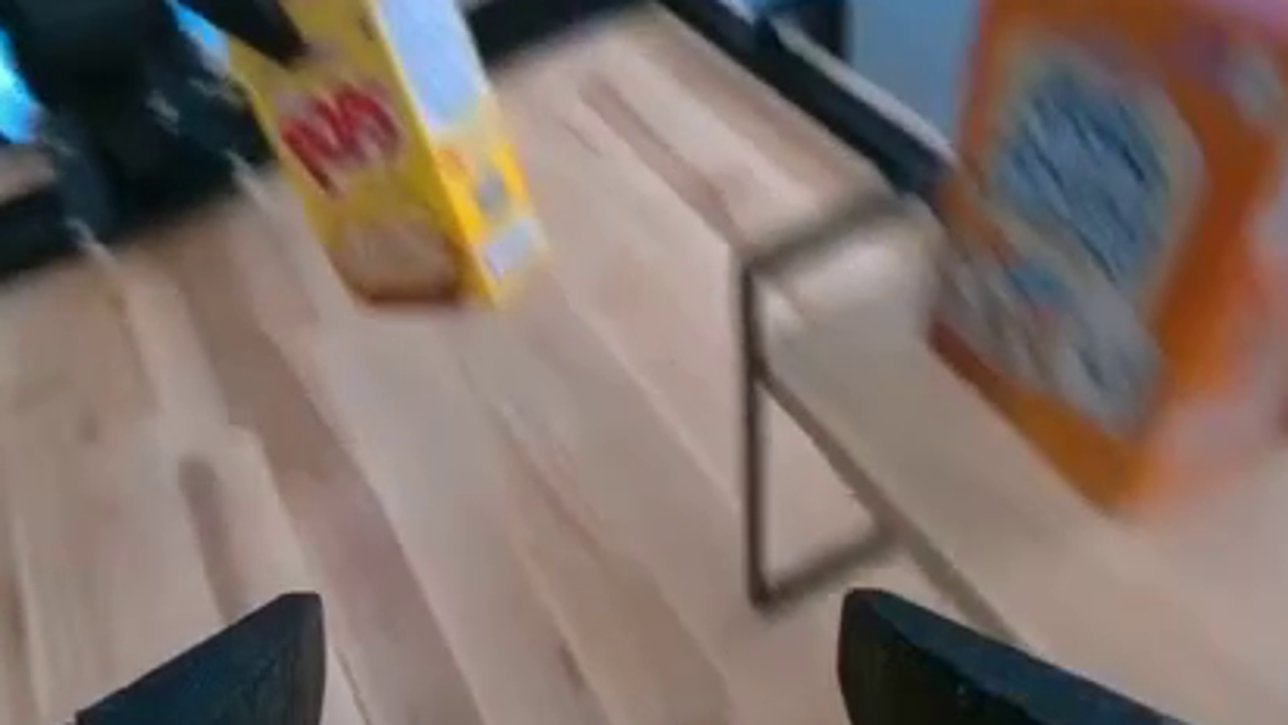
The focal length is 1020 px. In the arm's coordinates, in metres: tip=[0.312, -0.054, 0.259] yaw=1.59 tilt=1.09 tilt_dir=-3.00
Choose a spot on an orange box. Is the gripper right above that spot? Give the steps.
Orange box: pixel (1223, 60)
Spot straight below the gripper: below the image
Offset right in the image ~ 0.107 m
Offset up in the image ~ 0.098 m
Image right, in the arm's axes = (cos(yaw), sin(yaw)) = (cos(1.59), sin(1.59)) = (-0.019, 1.000)
Image up, in the arm's axes = (-sin(yaw), cos(yaw)) = (-1.000, -0.019)
Move = offset right * image right + offset up * image up = 0.107 * (-0.019, 1.000) + 0.098 * (-1.000, -0.019) = (-0.100, 0.105) m
Goal = tip + move = (0.312, -0.054) + (-0.100, 0.105) = (0.212, 0.051) m
Distance to move = sqrt((-0.100)**2 + 0.105**2) = 0.145 m
Lined up (within 0.02 m)? 0.145 >= 0.02, so no
